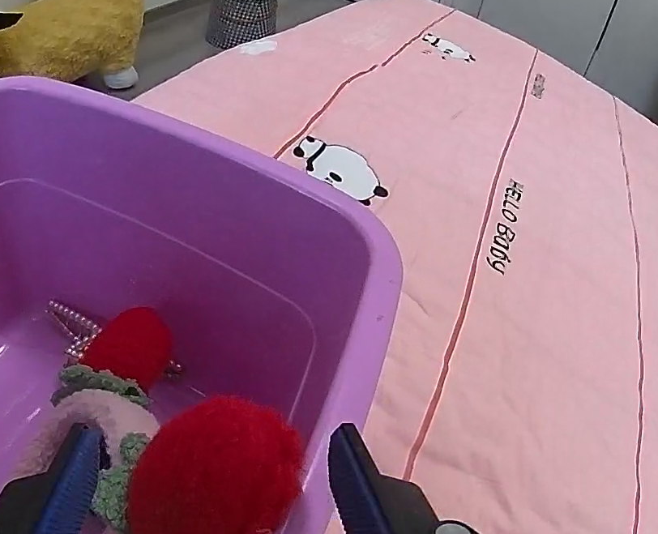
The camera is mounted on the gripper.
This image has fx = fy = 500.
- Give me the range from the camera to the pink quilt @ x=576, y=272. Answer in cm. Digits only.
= 56
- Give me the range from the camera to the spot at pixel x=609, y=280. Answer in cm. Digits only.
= 58
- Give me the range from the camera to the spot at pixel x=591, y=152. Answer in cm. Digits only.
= 83
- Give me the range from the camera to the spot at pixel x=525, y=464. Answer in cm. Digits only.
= 37
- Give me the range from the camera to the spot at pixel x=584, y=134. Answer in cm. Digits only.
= 88
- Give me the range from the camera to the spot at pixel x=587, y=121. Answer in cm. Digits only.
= 94
